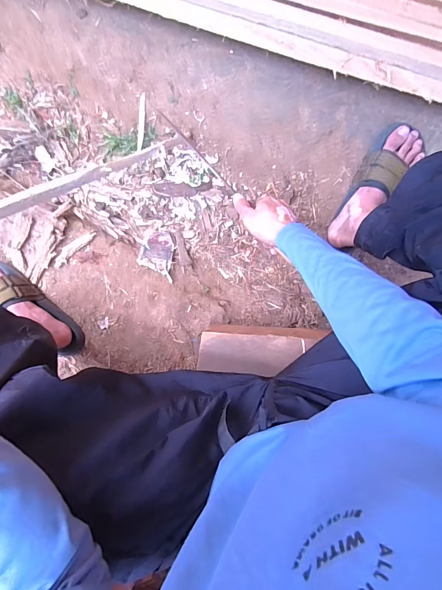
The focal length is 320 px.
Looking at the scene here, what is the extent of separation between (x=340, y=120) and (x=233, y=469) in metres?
0.65

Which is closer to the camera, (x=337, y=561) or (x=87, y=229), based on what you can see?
(x=337, y=561)

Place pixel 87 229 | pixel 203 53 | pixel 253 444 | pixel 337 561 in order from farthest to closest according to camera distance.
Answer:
1. pixel 87 229
2. pixel 203 53
3. pixel 253 444
4. pixel 337 561

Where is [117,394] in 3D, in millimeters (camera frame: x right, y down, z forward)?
(-136, 131, 424)

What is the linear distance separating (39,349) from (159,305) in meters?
0.27

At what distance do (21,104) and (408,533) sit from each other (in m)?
1.02

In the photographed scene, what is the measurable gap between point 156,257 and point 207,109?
13.31 inches

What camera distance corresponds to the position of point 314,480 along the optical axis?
0.27 meters

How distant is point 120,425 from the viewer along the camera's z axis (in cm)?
38.4

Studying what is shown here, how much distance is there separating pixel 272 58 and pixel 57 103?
511mm

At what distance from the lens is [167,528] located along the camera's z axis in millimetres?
385

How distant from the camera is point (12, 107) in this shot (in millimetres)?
774

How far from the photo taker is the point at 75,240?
72.5 cm

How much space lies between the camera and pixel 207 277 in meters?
0.77

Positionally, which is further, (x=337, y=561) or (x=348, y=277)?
(x=348, y=277)

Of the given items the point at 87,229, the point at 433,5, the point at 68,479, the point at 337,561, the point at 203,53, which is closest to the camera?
the point at 337,561

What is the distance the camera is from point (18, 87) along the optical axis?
0.77 metres

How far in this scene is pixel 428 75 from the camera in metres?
0.50

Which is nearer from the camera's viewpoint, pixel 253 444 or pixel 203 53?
pixel 253 444

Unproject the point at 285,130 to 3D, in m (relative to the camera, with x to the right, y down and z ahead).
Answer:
(0.135, -0.344, 0.673)

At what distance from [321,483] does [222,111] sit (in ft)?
2.27

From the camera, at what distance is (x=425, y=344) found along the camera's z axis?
304 millimetres

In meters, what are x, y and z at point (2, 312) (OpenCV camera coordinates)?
(-0.371, 0.029, 0.546)
